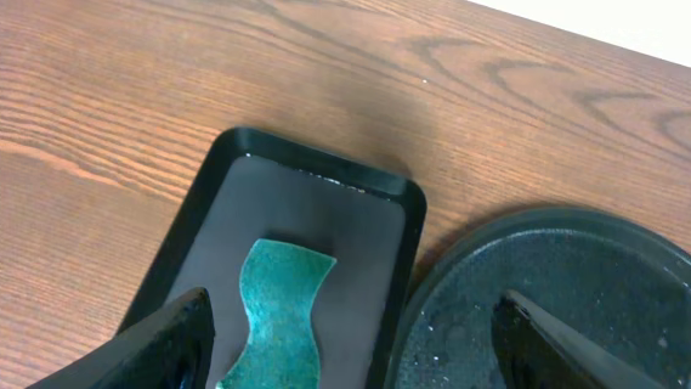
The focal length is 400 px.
- the green sponge at [277, 315] depth along approach from the jaw tips: 14.5 centimetres
- the small rectangular black tray at [326, 195] ahead of fingertips along the tool axis: 24.6 centimetres
- the green sponge at [277, 315] left/right from fingers: 5.6 centimetres to the left
- the small rectangular black tray at [326, 195] horizontal side vs hand: left
- tool-frame up/down offset to the green sponge at [277, 315]: 15.3 centimetres down
